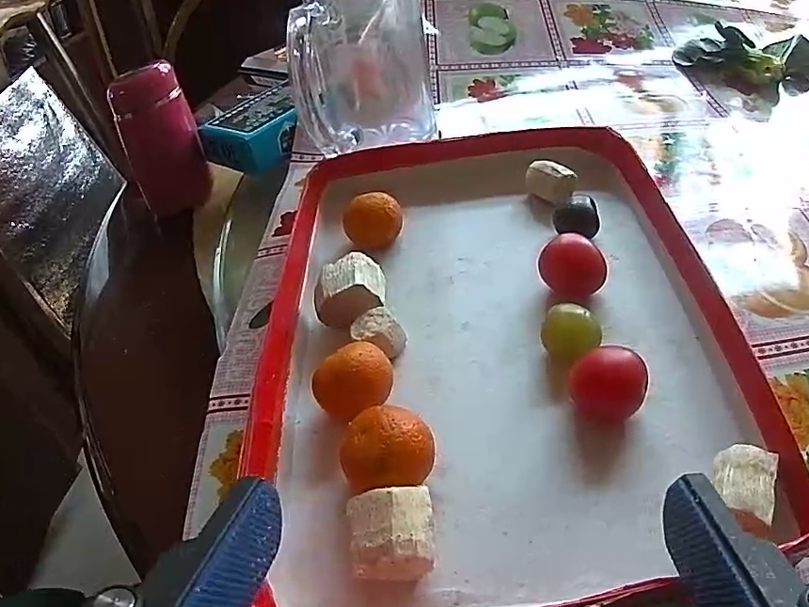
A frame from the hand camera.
> Is the arm less likely to bump nearby things while moving the red-rimmed tray located at (548, 505) than while moving the red tomato located at (606, 382)? Format: JSON
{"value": "no"}
> Starting at the small orange located at (356, 377) in the picture, which horizontal direction leads toward the red tomato located at (606, 382), right or left? Format: JSON
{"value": "right"}
> From the camera's view, which way should the small orange located at (356, 377) not be slid if it is meant to get closer to the red tomato located at (606, 382) sideways: right or left? Format: JSON
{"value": "left"}
> Which would take more copies to span the length of a table: the red tomato located at (606, 382) or the red-rimmed tray located at (548, 505)? Format: JSON
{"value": "the red tomato"}
